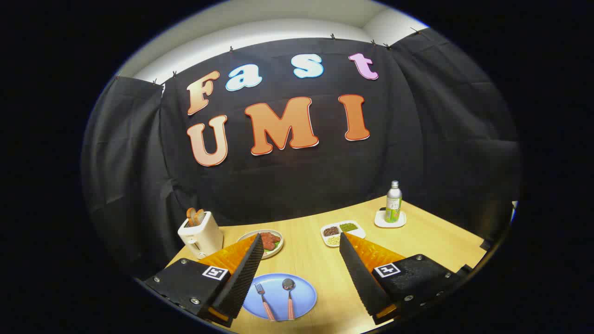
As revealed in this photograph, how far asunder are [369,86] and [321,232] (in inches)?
35.54

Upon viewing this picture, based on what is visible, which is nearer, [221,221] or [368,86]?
[368,86]

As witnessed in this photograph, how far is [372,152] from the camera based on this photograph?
0.767 metres

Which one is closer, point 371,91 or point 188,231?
point 188,231

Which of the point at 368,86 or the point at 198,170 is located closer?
the point at 368,86

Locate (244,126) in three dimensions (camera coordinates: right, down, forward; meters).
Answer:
(-0.289, -0.274, 0.715)

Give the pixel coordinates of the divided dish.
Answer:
(343,229)

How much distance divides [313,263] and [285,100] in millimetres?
805

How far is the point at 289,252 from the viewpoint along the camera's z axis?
460 mm

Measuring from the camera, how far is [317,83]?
2.195 ft

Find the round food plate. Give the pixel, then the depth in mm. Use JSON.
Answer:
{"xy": [278, 241], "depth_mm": 515}

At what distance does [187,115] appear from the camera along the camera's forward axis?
26.98 inches

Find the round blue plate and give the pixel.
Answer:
(304, 290)

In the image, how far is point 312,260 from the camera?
1.323ft

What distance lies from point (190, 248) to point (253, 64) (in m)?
1.067

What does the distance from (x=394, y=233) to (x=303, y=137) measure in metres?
0.629

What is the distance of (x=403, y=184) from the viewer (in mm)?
802

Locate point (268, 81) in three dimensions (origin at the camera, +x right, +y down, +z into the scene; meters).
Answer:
(-0.172, -0.561, 0.658)

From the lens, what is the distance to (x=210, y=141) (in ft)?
2.382

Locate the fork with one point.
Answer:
(265, 299)

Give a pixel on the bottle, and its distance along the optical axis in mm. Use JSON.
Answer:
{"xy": [393, 202], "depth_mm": 461}

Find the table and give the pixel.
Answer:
[435,241]

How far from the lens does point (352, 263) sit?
0.094m
